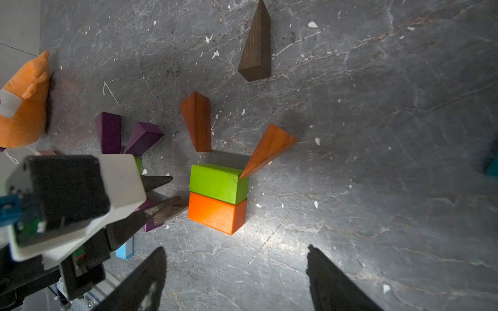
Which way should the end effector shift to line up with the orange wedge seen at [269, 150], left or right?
right
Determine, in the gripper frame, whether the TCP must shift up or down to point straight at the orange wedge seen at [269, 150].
up
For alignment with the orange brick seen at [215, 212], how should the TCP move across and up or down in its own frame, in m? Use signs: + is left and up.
(+0.027, -0.045)
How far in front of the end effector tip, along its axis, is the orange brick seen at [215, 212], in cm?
7.8
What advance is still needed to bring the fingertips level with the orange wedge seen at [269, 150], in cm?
8.2
